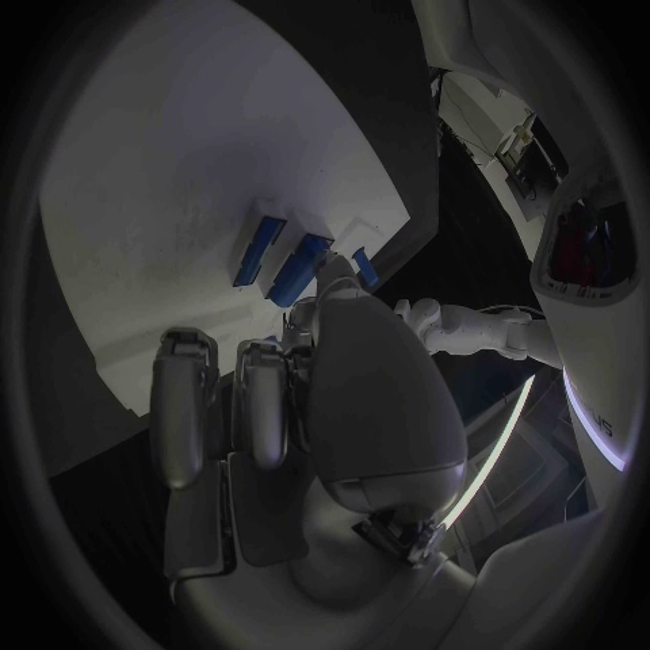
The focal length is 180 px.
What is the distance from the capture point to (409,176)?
0.550 feet

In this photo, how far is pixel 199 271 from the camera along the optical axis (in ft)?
0.349

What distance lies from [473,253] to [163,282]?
141.0 centimetres

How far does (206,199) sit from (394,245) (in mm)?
373

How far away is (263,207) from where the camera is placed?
94 millimetres

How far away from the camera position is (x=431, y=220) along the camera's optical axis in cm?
37.5

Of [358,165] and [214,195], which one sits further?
[358,165]

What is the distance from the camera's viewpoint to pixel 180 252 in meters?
0.085

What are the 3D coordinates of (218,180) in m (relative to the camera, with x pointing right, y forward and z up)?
(-0.050, 0.070, 0.057)

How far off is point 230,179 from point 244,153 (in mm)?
13

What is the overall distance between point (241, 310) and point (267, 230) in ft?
0.326

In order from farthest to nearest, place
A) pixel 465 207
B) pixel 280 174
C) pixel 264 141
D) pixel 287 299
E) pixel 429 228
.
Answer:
pixel 465 207 → pixel 429 228 → pixel 287 299 → pixel 280 174 → pixel 264 141

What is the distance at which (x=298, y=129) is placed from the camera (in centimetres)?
7.3

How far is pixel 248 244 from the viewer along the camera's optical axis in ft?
0.345

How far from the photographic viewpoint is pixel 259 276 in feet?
0.454

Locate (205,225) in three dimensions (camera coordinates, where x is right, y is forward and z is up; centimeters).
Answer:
(-6.5, 8.4, 4.5)

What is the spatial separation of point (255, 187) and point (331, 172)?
5.5 cm

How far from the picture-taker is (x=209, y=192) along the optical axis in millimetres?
72

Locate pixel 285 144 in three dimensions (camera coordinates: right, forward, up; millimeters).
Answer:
(-19, 76, 76)

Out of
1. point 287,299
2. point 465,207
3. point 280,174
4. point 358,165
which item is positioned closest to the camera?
point 280,174

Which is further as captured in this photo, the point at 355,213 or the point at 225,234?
the point at 355,213

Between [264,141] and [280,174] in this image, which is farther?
[280,174]

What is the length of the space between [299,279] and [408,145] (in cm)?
14.2
